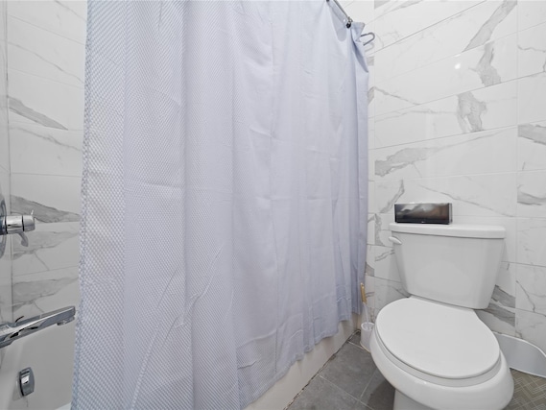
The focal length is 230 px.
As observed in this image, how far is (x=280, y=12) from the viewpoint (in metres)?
0.85

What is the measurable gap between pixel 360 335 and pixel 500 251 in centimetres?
88

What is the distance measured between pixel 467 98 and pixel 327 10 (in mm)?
783

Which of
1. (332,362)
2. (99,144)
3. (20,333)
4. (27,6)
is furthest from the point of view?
(332,362)

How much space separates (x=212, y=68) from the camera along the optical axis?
0.64 meters

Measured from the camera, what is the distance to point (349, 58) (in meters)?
1.22

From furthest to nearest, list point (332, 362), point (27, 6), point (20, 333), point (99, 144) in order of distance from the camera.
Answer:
point (332, 362), point (27, 6), point (20, 333), point (99, 144)

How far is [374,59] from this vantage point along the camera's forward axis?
51.5 inches

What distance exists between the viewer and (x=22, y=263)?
85 cm

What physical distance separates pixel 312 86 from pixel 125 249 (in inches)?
37.2

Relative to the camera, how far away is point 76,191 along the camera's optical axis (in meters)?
0.95

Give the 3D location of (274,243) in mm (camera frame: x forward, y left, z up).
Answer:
(832, -12, -141)

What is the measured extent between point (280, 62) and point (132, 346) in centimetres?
98

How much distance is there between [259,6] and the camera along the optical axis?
2.59ft

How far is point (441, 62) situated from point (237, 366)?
5.21ft

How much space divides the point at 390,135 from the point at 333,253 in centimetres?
74

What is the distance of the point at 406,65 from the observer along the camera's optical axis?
1.19m

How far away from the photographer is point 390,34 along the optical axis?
124 cm

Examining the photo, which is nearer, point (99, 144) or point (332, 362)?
point (99, 144)

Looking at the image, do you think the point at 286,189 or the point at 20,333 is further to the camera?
the point at 286,189

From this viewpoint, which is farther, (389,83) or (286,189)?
(389,83)

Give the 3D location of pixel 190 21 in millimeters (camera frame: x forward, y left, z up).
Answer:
(620, 218, 492)

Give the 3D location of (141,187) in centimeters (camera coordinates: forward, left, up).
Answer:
(54, 30, 4)
